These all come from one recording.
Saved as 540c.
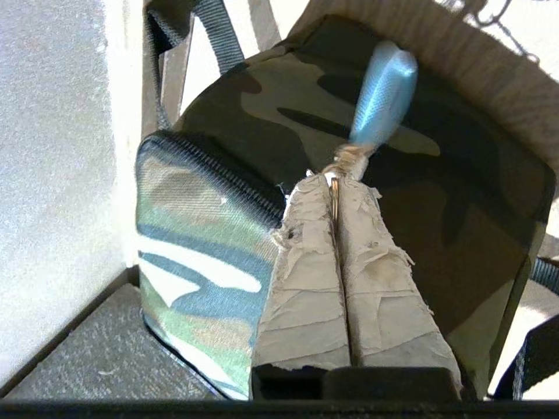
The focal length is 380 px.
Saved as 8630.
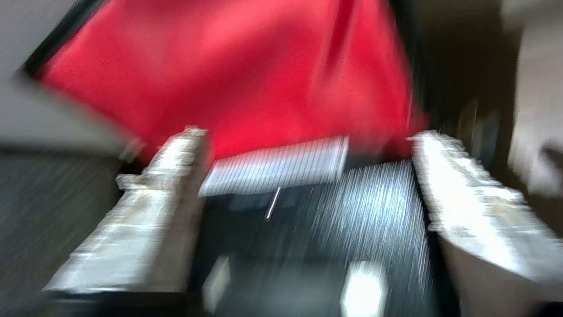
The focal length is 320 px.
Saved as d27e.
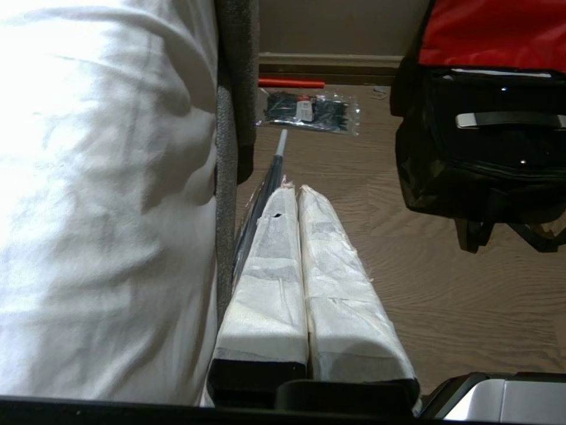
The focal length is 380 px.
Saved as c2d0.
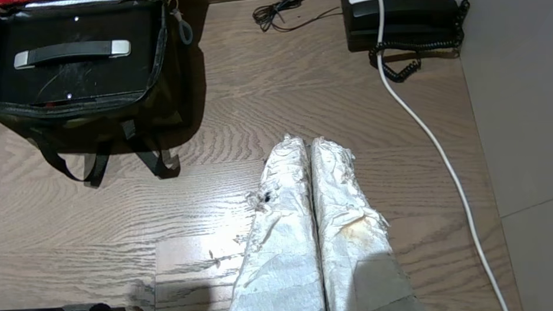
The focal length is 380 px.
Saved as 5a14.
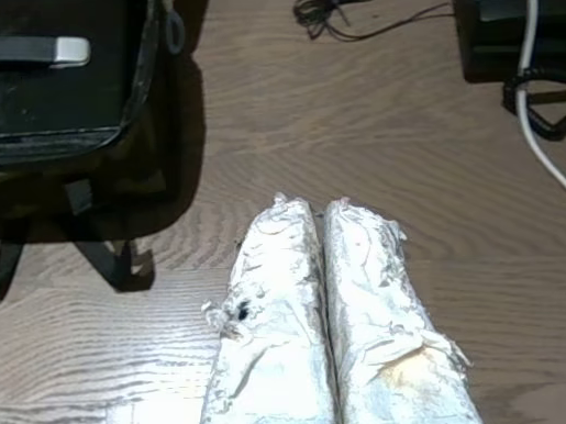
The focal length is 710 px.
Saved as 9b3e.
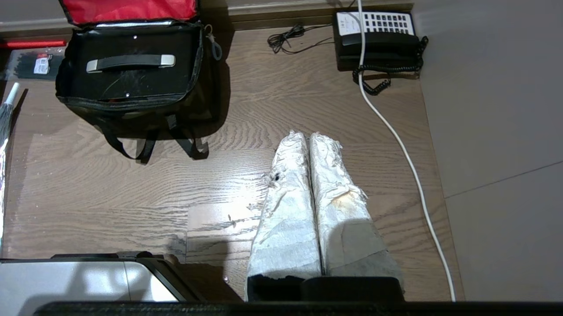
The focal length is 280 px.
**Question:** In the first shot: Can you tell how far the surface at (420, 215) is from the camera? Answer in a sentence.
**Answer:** The camera is separated from the surface at (420, 215) by 0.173 metres.

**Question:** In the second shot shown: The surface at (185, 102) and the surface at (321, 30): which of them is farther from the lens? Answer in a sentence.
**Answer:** Of the surface at (185, 102) and the surface at (321, 30), the one farther from the camera is the surface at (185, 102).

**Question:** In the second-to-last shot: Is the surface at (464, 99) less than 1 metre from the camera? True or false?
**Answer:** True.

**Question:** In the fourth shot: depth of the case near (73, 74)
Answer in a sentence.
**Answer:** The image puts the case near (73, 74) at a depth of 0.620 metres.

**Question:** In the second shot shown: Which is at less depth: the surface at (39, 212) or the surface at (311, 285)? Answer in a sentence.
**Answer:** Between the surface at (311, 285) and the surface at (39, 212), the nearer to the camera turns out to be the surface at (311, 285).

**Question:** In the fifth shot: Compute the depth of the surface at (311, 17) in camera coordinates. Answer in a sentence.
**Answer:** The surface at (311, 17) is at a depth of 0.846 metres.

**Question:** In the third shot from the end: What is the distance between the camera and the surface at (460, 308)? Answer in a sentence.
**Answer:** From the lens, the surface at (460, 308) is about 0.600 metres away.

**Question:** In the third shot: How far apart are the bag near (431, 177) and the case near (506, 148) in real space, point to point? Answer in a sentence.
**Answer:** The Euclidean distance from the bag near (431, 177) to the case near (506, 148) measures 0.126 metres.

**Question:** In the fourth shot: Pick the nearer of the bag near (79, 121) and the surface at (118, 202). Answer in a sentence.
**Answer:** From the camera's viewpoint, the closer of the bag near (79, 121) and the surface at (118, 202) is the bag near (79, 121).

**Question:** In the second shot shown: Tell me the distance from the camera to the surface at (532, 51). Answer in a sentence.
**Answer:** The surface at (532, 51) appears at a camera distance of 0.287 metres.

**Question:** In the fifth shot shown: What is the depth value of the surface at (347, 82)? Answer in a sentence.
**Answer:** The distance between the lens and the surface at (347, 82) is 0.812 metres.

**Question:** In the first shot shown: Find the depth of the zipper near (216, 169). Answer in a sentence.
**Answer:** By my estimate, the zipper near (216, 169) is 0.153 metres from the camera.

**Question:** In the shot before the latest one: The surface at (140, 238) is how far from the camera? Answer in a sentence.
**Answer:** The surface at (140, 238) lies at roughly 0.736 metres from the camera.

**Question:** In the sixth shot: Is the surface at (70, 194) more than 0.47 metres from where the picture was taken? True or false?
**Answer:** True.

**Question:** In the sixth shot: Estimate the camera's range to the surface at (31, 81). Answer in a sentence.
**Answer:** The surface at (31, 81) sits 0.790 metres from the camera.

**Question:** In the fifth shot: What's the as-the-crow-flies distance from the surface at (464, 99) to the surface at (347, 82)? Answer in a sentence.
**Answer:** The distance of the surface at (464, 99) from the surface at (347, 82) is about 0.129 metres.

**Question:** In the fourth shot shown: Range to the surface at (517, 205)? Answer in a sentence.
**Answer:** Relative to the camera, the surface at (517, 205) sits at a depth of 0.590 metres.

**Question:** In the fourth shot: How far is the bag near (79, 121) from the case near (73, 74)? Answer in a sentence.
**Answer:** The actual distance between the bag near (79, 121) and the case near (73, 74) is close to 0.082 metres.

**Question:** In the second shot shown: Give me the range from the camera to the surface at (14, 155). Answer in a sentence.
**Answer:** The camera is separated from the surface at (14, 155) by 0.507 metres.

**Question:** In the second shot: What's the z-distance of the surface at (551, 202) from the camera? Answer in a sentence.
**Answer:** The distance from the camera to the surface at (551, 202) is 0.281 metres.

